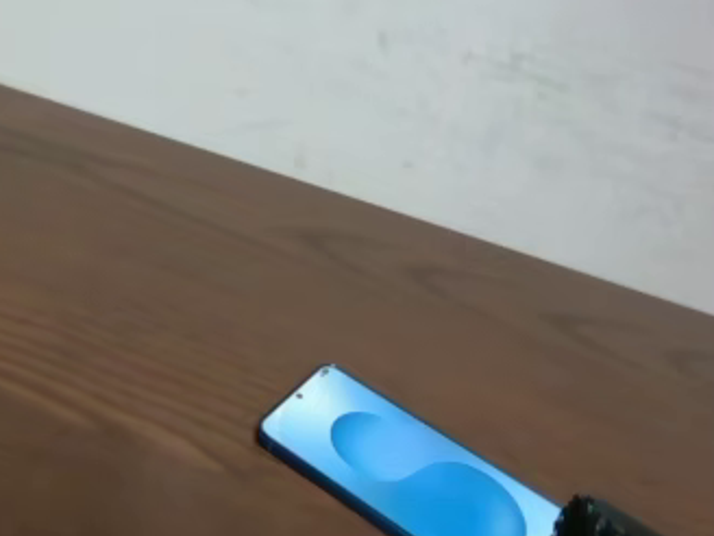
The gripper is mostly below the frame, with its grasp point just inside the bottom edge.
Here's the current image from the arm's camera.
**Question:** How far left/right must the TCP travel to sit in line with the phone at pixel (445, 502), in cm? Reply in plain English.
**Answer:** I need to move sideways to line up with the phone at pixel (445, 502), and the move is 8.5 centimeters right.

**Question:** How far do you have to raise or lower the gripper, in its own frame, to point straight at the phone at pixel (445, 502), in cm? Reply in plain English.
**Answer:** The up/down offset of the phone at pixel (445, 502) from the tool axis, in the gripper's frame, is 16.6 centimeters down.

